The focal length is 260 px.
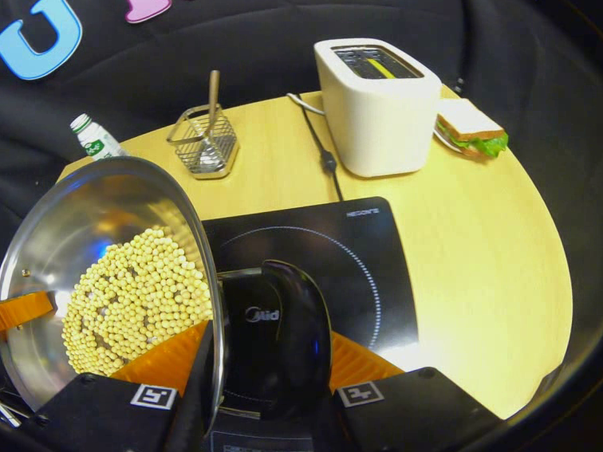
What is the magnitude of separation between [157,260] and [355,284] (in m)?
0.17

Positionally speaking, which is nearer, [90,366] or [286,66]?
[90,366]

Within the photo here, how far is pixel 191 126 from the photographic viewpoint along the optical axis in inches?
15.65

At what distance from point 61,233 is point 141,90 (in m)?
0.56

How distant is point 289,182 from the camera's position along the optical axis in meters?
0.38

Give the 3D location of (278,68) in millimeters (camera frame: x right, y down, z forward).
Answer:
(-38, -457, 542)

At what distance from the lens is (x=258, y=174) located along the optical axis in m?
0.40

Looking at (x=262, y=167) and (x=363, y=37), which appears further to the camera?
(x=363, y=37)

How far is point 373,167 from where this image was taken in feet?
1.08

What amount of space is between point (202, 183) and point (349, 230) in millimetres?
277

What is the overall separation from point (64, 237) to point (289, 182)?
1.021 ft

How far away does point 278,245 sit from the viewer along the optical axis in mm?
262

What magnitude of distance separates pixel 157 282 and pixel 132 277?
30mm

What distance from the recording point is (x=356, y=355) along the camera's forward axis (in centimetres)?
9.5

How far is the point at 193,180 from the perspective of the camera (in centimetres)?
41.7

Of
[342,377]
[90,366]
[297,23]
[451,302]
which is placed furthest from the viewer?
[297,23]

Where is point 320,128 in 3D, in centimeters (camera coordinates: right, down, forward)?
(4.0, -19.8, 43.7)

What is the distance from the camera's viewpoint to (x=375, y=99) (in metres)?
0.23

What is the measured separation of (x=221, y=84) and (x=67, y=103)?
465mm

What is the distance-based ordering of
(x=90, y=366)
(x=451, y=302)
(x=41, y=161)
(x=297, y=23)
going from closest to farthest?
(x=90, y=366)
(x=451, y=302)
(x=297, y=23)
(x=41, y=161)

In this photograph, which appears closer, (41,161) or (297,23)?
(297,23)

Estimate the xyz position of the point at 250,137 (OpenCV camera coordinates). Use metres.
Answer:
(-0.094, -0.192, 0.457)

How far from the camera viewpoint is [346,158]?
1.128ft
